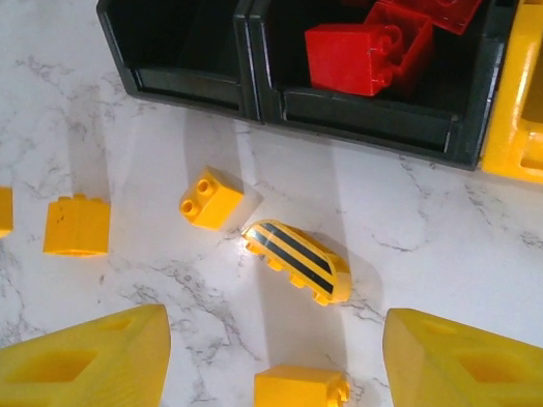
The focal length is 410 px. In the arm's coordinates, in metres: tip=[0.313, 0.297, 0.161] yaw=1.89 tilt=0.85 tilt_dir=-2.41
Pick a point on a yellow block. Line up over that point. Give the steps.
Yellow block: at (293, 390)
Going straight down, the gripper lands at: (390, 318)
Gap right in the picture: about -0.043 m
Gap up in the picture: about -0.034 m
Picture right, in the arm's axes = (cos(yaw), sin(yaw)) = (cos(1.89), sin(1.89)) = (-0.314, 0.949)
Picture up, in the arm's axes = (-sin(yaw), cos(yaw)) = (-0.949, -0.314)
Move = gap right * picture right + gap up * picture up = -0.043 * (-0.314, 0.949) + (-0.034) * (-0.949, -0.314) = (0.046, -0.030) m
New position = tip + move = (0.313, 0.297) + (0.046, -0.030) = (0.359, 0.267) m
Length of the move = sqrt(0.046^2 + (-0.030)^2) = 0.055 m
Lined up before the move (within 0.02 m)? 0.055 >= 0.02, so no
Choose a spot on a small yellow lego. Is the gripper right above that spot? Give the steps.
Small yellow lego: at (78, 220)
Going straight down, the gripper lands at: (390, 318)
Gap right in the picture: about -0.209 m
Gap up in the picture: about 0.064 m
Picture right, in the arm's axes = (cos(yaw), sin(yaw)) = (cos(1.89), sin(1.89)) = (-0.314, 0.949)
Picture up, in the arm's axes = (-sin(yaw), cos(yaw)) = (-0.949, -0.314)
Move = gap right * picture right + gap up * picture up = -0.209 * (-0.314, 0.949) + 0.064 * (-0.949, -0.314) = (0.005, -0.218) m
New position = tip + move = (0.313, 0.297) + (0.005, -0.218) = (0.318, 0.079) m
Length of the move = sqrt(0.005^2 + (-0.218)^2) = 0.218 m
Lined up (within 0.02 m)? 0.218 >= 0.02, so no
